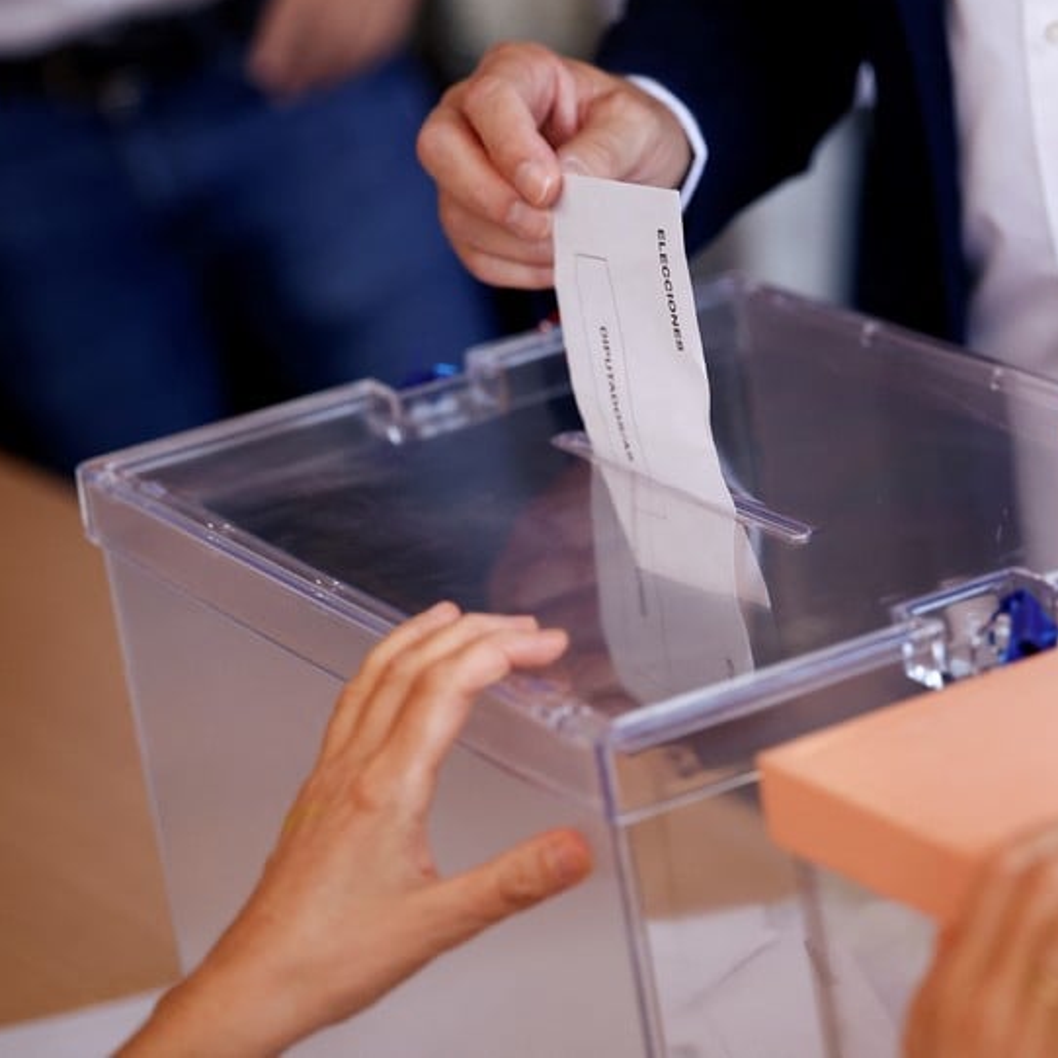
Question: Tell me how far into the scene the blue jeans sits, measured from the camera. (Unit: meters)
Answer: 2.34 m

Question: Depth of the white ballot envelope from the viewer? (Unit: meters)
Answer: 1.40 m

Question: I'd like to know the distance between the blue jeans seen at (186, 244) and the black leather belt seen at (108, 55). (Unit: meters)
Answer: 0.13 m

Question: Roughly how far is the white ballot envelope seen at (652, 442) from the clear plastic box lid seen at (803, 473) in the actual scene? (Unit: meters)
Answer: 0.06 m

